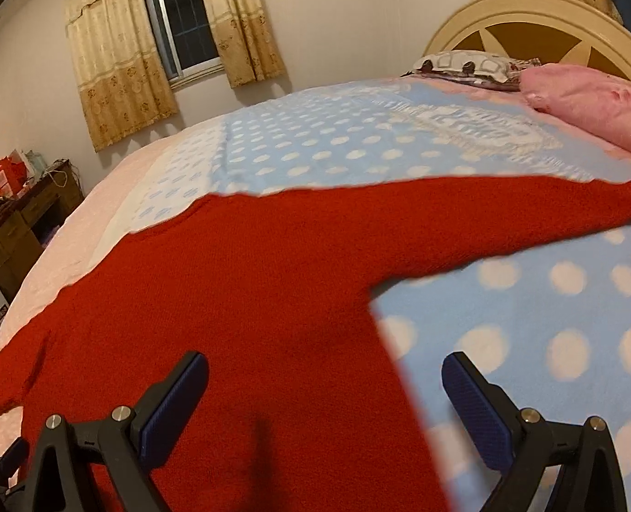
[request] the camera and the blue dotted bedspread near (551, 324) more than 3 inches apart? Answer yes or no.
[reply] Yes.
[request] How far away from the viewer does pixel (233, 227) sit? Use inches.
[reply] 10.8 inches.
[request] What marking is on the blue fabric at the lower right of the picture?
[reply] It has pale round dots on it.
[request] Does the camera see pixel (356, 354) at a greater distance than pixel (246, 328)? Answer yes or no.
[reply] No.
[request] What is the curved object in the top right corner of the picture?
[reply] It is the headboard of a bed.
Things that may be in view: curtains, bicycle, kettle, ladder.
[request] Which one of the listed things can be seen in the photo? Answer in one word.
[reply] Curtains
